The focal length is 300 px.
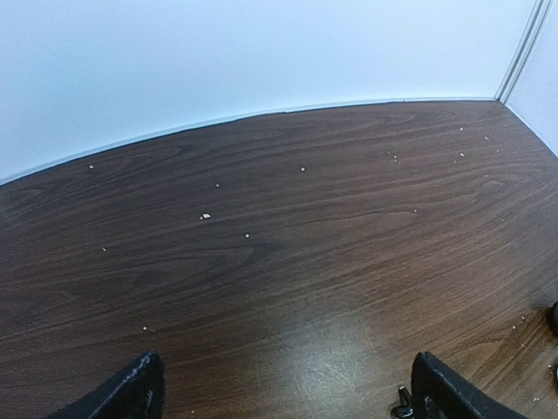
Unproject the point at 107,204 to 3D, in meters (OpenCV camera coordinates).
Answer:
(-0.221, -0.007, 0.344)

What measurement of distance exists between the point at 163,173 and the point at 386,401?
0.367 m

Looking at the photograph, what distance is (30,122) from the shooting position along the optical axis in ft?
1.130

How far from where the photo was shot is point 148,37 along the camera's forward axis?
1.096 ft

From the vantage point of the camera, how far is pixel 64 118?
14.40 inches

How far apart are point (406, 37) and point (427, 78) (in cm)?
11.8

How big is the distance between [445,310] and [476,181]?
235 mm

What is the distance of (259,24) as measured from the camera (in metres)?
0.372

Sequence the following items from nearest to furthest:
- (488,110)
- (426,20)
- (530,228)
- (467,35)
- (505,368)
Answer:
1. (505,368)
2. (530,228)
3. (426,20)
4. (467,35)
5. (488,110)

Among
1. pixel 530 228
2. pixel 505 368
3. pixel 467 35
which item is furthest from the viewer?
pixel 467 35

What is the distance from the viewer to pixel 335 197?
14.15 inches

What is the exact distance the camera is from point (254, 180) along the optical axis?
374 mm

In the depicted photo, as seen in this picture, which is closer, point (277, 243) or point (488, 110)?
point (277, 243)

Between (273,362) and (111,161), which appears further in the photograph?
(111,161)

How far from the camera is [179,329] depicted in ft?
0.834

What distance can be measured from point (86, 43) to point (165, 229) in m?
0.278

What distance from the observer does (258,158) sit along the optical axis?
0.400 meters

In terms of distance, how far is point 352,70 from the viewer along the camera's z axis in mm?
472

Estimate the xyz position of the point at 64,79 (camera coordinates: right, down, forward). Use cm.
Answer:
(-30.4, -18.5, 32.5)

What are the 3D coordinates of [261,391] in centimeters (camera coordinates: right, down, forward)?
(-1.5, 15.4, 22.2)

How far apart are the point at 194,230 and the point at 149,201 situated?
7.8cm

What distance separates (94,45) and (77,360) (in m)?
0.380

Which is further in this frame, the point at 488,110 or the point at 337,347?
the point at 488,110
